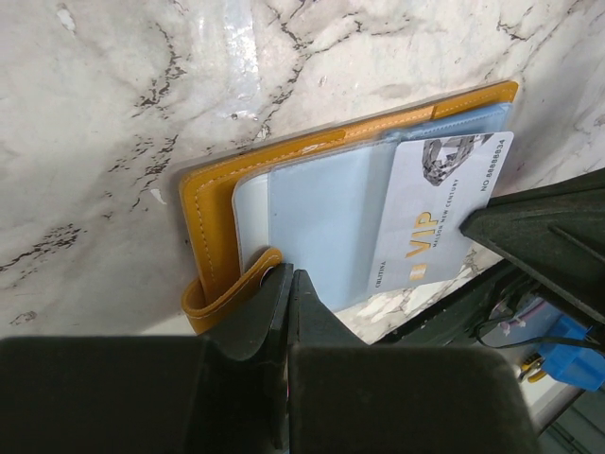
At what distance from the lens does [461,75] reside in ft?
0.485

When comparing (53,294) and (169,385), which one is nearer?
(169,385)

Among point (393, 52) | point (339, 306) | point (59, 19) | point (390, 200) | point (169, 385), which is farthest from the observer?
point (339, 306)

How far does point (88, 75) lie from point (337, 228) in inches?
3.83

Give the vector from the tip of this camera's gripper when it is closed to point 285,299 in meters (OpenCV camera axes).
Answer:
(0.001, 0.001, -0.043)

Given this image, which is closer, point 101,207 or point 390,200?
point 101,207

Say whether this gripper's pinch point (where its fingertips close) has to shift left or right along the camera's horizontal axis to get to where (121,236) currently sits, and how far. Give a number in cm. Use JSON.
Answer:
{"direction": "left", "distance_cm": 4.7}

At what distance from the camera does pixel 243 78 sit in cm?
9.9

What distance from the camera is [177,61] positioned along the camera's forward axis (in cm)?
8.8

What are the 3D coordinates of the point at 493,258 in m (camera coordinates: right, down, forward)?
(0.154, 0.022, 0.301)

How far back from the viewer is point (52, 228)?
0.094m

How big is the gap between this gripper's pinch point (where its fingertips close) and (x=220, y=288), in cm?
2.9

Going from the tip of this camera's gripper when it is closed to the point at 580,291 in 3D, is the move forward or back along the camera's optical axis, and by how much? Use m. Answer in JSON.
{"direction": "forward", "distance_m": 0.023}

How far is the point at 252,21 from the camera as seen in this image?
0.092m

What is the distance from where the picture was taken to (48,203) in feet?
0.295

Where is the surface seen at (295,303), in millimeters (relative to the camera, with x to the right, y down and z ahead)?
(-3, 20, 103)

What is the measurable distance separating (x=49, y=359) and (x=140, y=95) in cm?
7.3

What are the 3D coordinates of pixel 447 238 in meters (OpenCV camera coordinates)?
(0.071, 0.004, 0.183)

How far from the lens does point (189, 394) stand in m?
0.033

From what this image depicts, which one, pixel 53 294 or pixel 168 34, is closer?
pixel 168 34

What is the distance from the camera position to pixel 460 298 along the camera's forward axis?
32.1cm

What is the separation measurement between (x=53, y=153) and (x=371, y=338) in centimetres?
21.9

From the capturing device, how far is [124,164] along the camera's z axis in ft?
0.311

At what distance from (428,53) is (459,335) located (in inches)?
12.46

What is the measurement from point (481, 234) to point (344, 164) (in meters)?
0.085

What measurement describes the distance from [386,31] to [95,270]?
4.53 inches

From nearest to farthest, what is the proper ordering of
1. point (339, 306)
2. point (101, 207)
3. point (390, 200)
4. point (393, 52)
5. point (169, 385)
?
point (169, 385) → point (101, 207) → point (393, 52) → point (390, 200) → point (339, 306)
